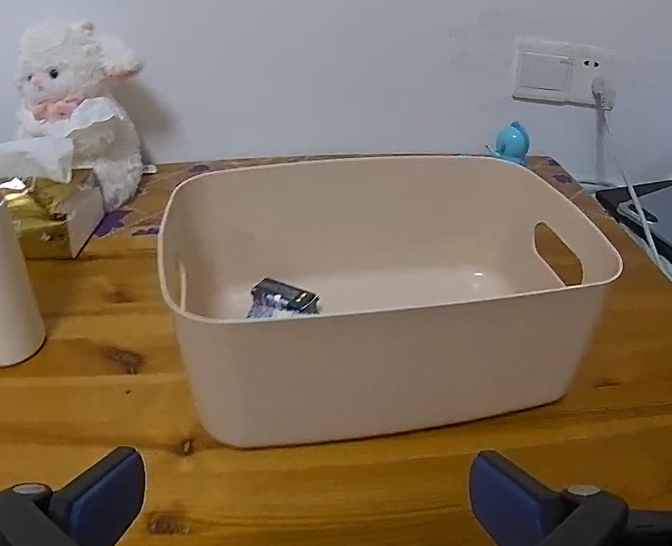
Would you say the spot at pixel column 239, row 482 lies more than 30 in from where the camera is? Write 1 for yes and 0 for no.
0

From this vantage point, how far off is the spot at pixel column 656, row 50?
0.780 m

